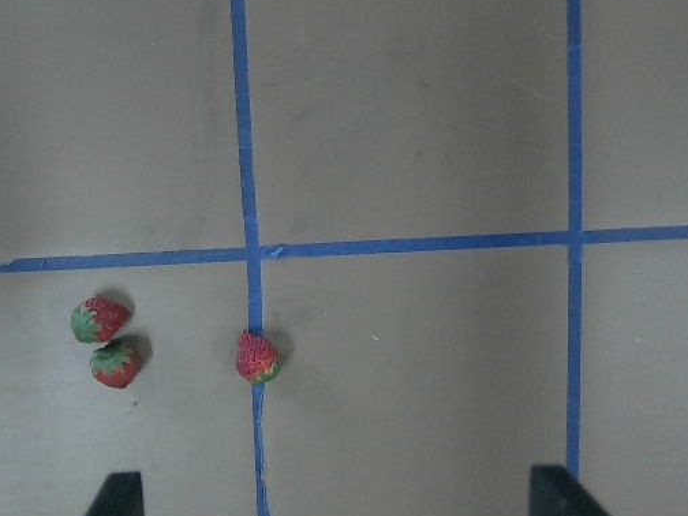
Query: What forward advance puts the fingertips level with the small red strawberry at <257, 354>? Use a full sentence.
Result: The small red strawberry at <257, 354> lies ahead of the gripper tips, along the gripper axis, by 28.4 centimetres.
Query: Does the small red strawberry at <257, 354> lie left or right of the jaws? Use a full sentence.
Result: From the hand's current position, the small red strawberry at <257, 354> is to the left.
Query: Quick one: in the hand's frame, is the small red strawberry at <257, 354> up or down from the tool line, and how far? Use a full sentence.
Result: The gripper's vertical error to the small red strawberry at <257, 354>, expressed in its own frame, is 4.2 centimetres down.
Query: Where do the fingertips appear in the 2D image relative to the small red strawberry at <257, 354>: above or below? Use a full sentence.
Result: In the 2D image, the fingertips are below the small red strawberry at <257, 354>.
